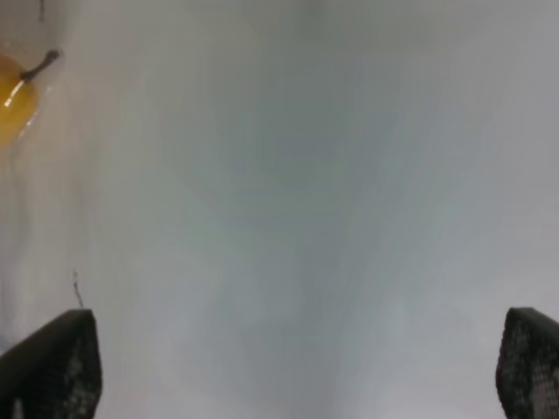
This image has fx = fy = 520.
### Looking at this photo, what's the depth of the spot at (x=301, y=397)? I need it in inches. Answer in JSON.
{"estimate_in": 12.4}

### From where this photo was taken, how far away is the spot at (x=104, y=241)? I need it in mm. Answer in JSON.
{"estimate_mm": 311}

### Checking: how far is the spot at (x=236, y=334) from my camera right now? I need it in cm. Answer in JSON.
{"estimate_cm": 31.2}

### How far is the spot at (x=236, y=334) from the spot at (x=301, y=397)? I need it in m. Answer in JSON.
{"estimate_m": 0.054}

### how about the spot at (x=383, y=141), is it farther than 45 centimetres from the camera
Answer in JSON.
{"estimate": false}

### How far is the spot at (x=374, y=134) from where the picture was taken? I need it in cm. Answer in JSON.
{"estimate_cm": 27.3}

